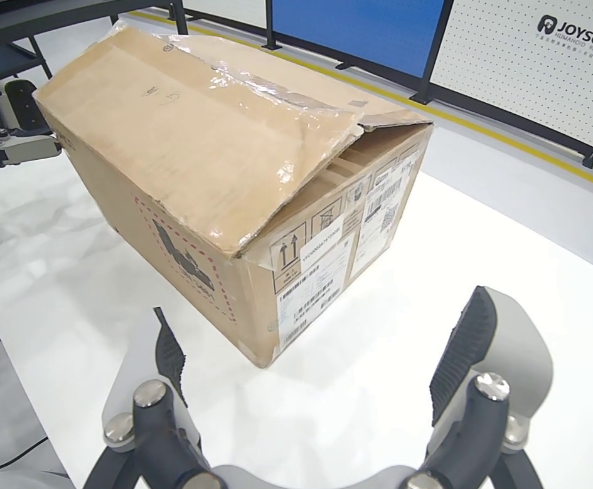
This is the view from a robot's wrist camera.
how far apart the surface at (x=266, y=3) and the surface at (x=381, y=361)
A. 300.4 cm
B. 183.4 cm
A
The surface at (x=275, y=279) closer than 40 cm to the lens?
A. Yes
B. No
A
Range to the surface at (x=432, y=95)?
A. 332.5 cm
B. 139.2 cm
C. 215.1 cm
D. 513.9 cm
C
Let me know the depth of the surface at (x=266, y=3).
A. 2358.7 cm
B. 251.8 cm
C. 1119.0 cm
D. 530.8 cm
B
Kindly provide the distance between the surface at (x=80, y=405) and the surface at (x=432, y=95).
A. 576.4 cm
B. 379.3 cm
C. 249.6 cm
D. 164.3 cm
C
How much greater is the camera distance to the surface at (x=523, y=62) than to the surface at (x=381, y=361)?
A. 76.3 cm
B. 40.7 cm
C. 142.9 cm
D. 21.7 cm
C
